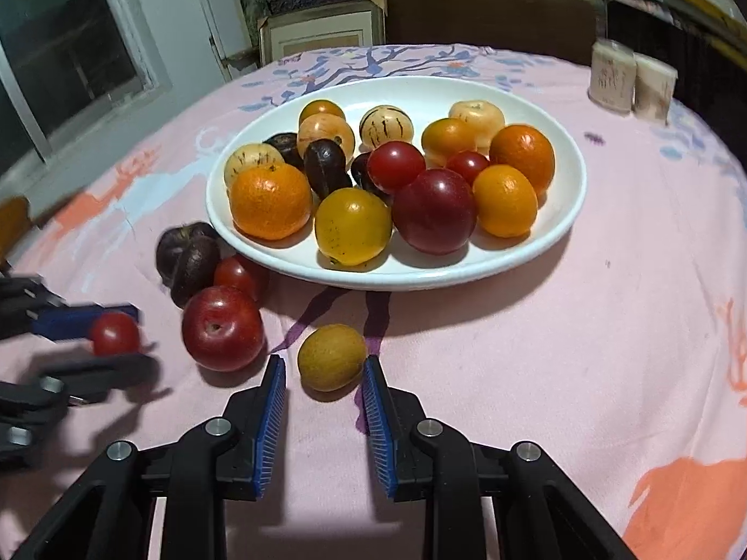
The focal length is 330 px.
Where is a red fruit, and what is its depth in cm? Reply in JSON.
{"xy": [221, 321], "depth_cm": 13.4}
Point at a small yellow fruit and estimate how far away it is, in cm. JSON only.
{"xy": [332, 355], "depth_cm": 11.9}
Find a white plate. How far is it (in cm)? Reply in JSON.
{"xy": [425, 99], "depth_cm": 26.7}
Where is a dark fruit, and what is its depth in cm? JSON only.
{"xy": [197, 262], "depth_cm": 16.2}
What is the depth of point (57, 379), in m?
0.096
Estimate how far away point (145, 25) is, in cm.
91.0
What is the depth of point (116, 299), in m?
0.208
